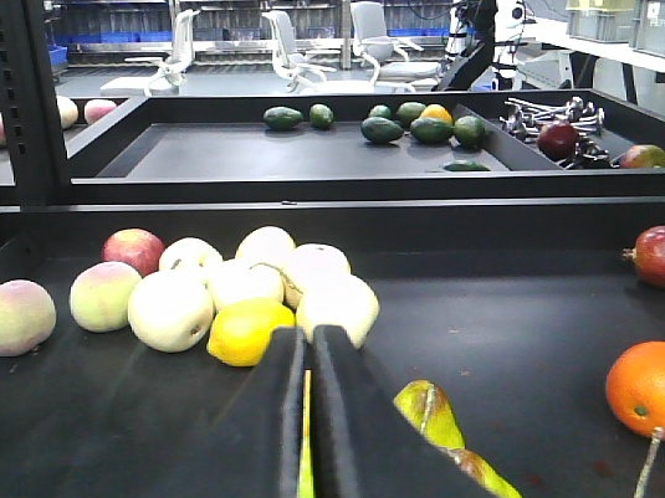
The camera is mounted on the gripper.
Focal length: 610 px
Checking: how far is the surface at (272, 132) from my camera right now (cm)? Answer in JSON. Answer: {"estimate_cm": 149.5}
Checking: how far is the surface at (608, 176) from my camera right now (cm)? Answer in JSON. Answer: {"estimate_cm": 94.2}
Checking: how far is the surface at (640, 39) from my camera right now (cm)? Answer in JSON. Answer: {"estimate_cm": 230.8}
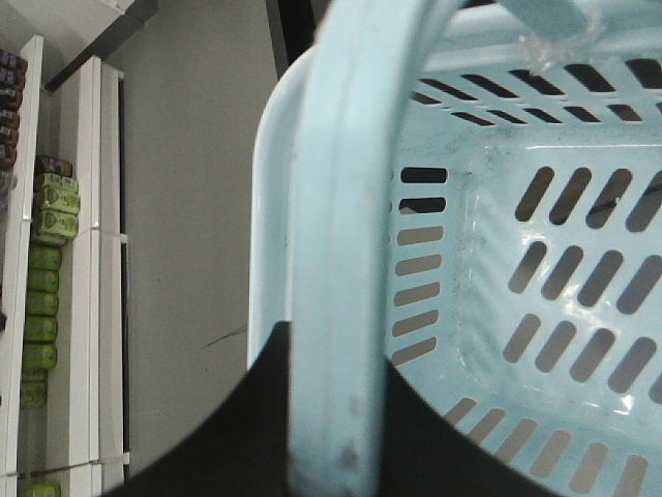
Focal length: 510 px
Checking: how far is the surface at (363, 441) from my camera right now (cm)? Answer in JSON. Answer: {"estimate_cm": 7.1}
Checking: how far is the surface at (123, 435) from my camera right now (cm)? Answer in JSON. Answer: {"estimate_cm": 192.5}
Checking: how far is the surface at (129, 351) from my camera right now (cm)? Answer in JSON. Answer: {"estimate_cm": 205.0}
